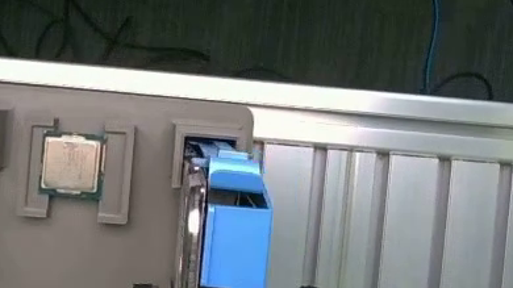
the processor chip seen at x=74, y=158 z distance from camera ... 30 centimetres
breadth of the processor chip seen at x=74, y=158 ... 3 centimetres
